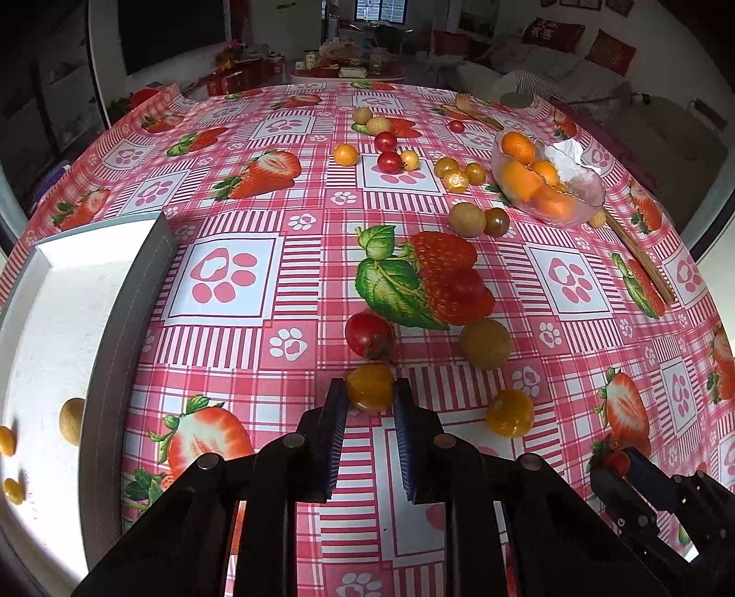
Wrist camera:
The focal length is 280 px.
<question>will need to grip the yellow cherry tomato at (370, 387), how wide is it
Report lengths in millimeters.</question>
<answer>19 millimeters</answer>
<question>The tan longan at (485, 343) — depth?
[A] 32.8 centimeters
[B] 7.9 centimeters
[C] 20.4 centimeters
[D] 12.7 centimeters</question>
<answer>D</answer>
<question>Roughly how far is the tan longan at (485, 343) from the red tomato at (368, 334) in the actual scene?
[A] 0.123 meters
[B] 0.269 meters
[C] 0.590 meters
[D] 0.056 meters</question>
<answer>D</answer>
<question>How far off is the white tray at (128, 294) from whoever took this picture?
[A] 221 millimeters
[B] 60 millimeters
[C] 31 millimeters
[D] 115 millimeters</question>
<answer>D</answer>
